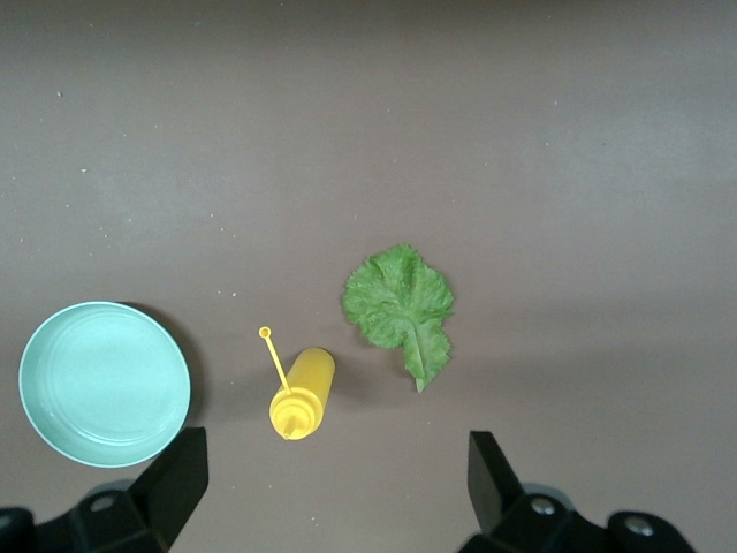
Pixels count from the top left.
Query: Estimate the yellow plastic squeeze bottle's position minus the fingertip point, component-wise along the camera axes x right, y down, z forward, in cm.
Result: [-5.0, 4.6, 22.3]
Query: Suppose the fingertips of the gripper sit at the origin. Along the camera axes, x right, y down, z forward, where is the leaf, in cm?
Result: [4.1, -3.6, 35.3]
